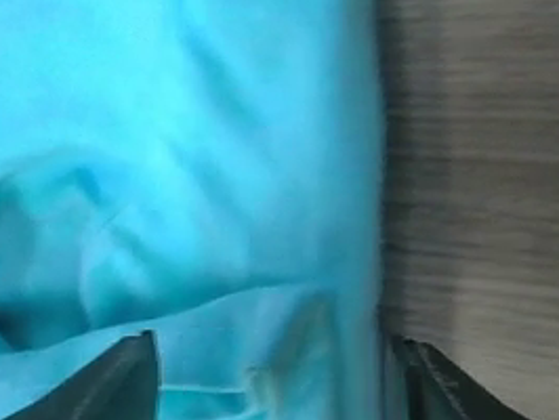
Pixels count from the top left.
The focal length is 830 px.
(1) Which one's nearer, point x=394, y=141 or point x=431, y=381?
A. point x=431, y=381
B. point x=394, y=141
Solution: A.
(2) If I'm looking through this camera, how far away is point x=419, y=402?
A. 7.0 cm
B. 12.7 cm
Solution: B.
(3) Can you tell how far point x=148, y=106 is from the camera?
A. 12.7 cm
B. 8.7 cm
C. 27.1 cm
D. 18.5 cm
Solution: D.
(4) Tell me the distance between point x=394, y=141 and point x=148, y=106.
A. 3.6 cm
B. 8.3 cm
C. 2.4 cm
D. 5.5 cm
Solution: D.
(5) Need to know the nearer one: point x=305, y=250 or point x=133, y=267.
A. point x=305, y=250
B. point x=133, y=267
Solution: A.
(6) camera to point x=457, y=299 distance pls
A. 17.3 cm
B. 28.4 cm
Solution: A.
